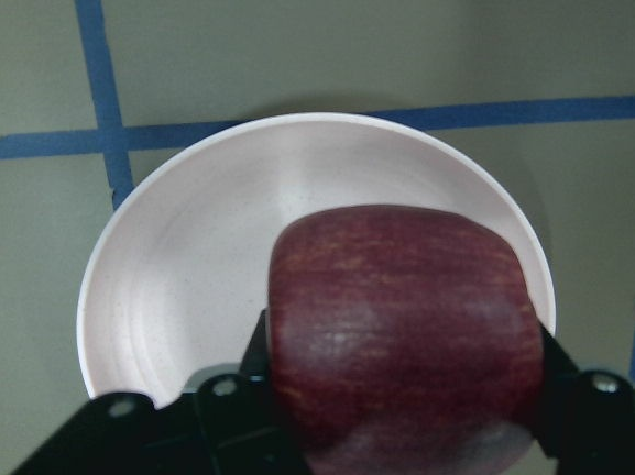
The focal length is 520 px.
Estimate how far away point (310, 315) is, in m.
0.119
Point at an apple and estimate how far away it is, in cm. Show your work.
Position in the image: (406, 337)
Endpoints: (270, 339), (540, 339)
Apparent size = 540 - 270 = 270 px
Real size ~ 6.5 cm
Depth = focal length * real size / apparent size = 520 * 6.5 / 270 = 12.5 cm
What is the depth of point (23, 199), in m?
0.214
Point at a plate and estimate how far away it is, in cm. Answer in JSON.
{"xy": [176, 279], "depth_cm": 22.2}
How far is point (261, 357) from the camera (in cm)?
12.2
